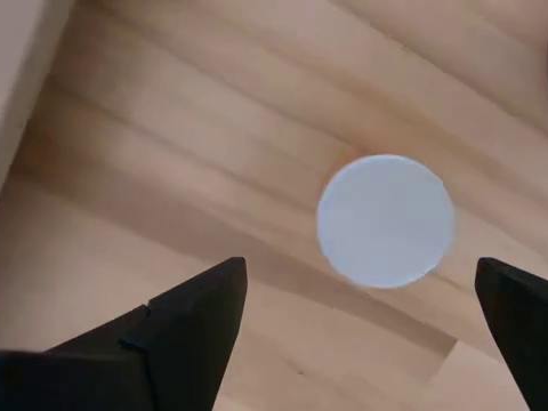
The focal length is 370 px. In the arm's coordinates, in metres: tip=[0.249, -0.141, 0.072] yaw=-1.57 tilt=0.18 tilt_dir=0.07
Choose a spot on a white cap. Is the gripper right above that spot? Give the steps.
White cap: at (385, 217)
Spot straight below the gripper: (362, 251)
Error right in the picture ≈ 0.007 m
Error up in the picture ≈ 0.012 m
Picture right, in the arm's axes = (cos(yaw), sin(yaw)) = (cos(-1.57), sin(-1.57)) = (0.001, -1.000)
Picture up, in the arm's axes = (-sin(yaw), cos(yaw)) = (1.000, 0.001)
Move = error right × picture right + error up × picture up = 0.007 × (0.001, -1.000) + 0.012 × (1.000, 0.001) = (0.012, -0.007) m
Target = tip + move = (0.249, -0.141) + (0.012, -0.007) = (0.261, -0.148) m
Distance to move = √(0.012² + (-0.007)²) = 0.014 m
Lined up (within 0.02 m)? 0.014 < 0.02, so yes
